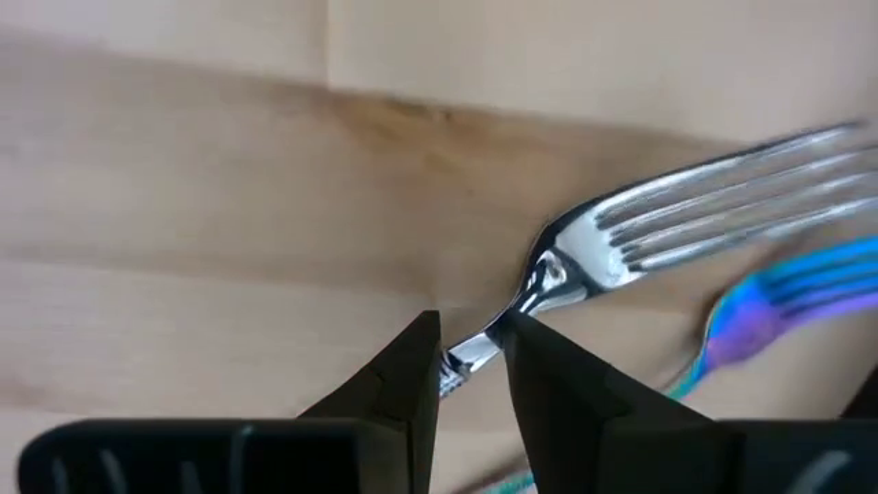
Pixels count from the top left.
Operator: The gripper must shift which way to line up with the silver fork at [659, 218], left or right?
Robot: Right.
